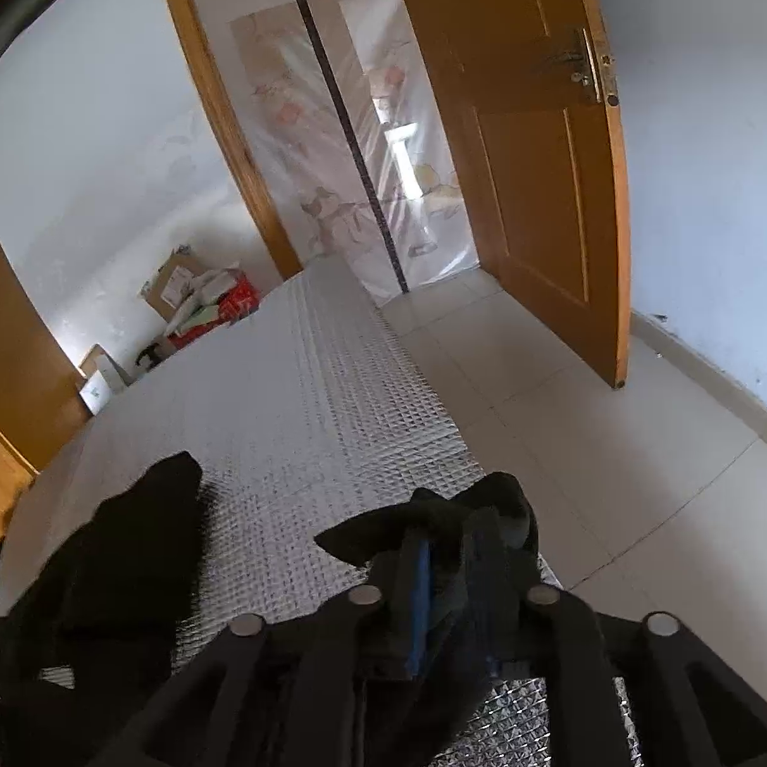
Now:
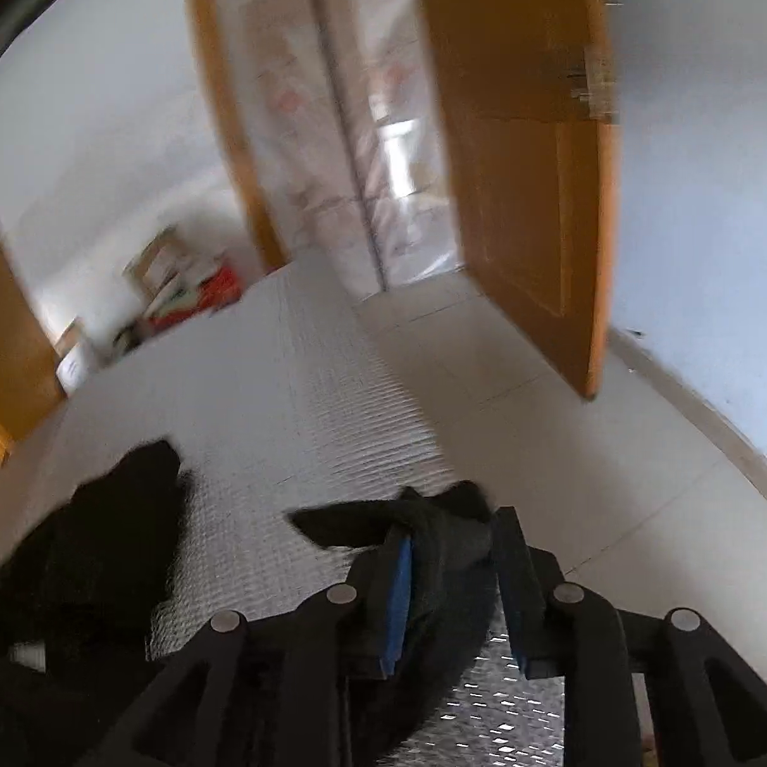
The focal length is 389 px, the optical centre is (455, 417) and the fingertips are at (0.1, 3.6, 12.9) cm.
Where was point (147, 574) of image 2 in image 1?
[170, 589]
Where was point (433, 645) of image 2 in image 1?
[461, 646]
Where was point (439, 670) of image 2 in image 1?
[472, 674]
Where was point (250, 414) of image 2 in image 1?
[270, 421]
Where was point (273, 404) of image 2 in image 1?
[293, 409]
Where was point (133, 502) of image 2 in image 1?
[153, 517]
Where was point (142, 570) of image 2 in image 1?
[164, 584]
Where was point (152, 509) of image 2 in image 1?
[173, 523]
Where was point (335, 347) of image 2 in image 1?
[355, 347]
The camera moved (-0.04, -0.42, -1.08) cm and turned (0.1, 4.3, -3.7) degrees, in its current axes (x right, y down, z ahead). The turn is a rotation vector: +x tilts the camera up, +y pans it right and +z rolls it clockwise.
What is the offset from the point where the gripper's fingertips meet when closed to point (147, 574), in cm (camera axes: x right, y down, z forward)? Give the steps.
Same point in image 1: (170, 589)
Lens distortion: too large to triangulate
Depth ≈ 17.1 cm
Right of the camera ≈ -19.3 cm
Down from the camera ≈ 9.9 cm
From the fingertips = (right, down, depth) - fingertips = (-19.3, 9.9, 17.1) - (0.1, 3.6, 12.9) = (-19.4, 6.3, 4.2) cm
If I closed now, would that point be between the fingertips? no
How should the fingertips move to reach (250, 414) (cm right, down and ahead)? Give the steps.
Same point in image 1: (270, 421)
Lens distortion: too large to triangulate
Depth ≈ 27.5 cm
Right of the camera ≈ -16.1 cm
Down from the camera ≈ -0.2 cm
From the fingertips = (right, down, depth) - fingertips = (-16.1, -0.2, 27.5) - (0.1, 3.6, 12.9) = (-16.2, -3.8, 14.6) cm
If I closed now, would that point be between the fingertips? no
